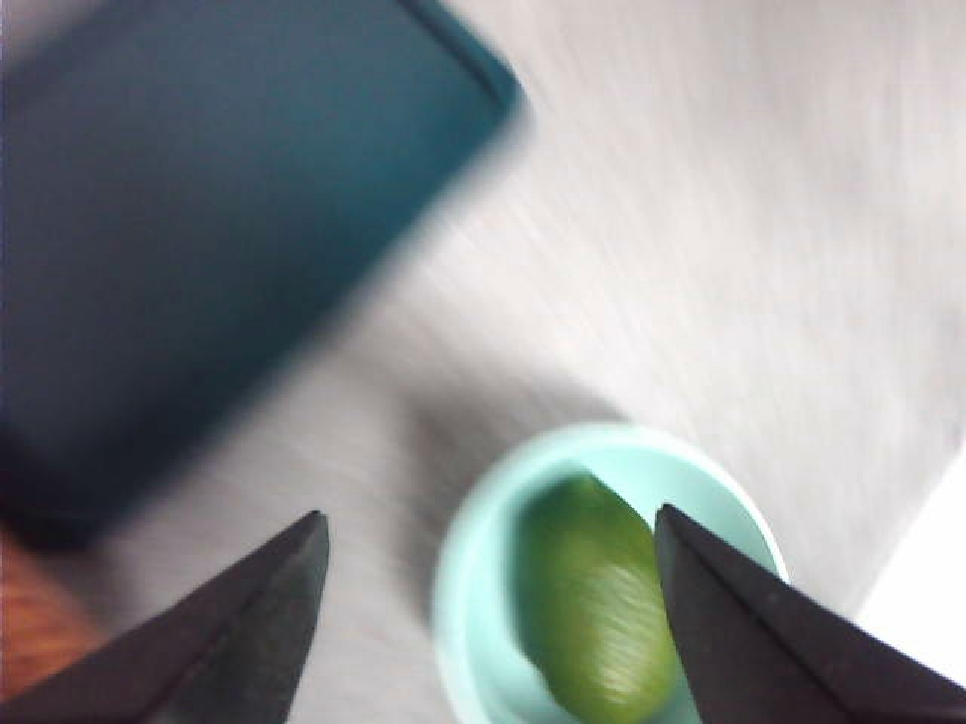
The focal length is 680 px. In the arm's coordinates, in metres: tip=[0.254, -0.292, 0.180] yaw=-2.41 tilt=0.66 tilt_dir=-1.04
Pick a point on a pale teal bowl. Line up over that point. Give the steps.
Pale teal bowl: pixel (494, 687)
Where the gripper would land: (437, 549)
Gap right in the picture ≈ 0.022 m
Gap up in the picture ≈ -0.049 m
Picture right, in the arm's axes = (cos(yaw), sin(yaw)) = (cos(-2.41), sin(-2.41)) = (-0.744, -0.668)
Picture up, in the arm's axes = (-sin(yaw), cos(yaw)) = (0.668, -0.744)
Move = gap right × picture right + gap up × picture up = 0.022 × (-0.744, -0.668) + (-0.049) × (0.668, -0.744) = (-0.049, 0.022) m
Target = tip + move = (0.254, -0.292) + (-0.049, 0.022) = (0.205, -0.270) m
Distance to move = √((-0.049)² + 0.022²) = 0.054 m
Lined up before moving (within 0.02 m)? 0.054 ≥ 0.02, so no
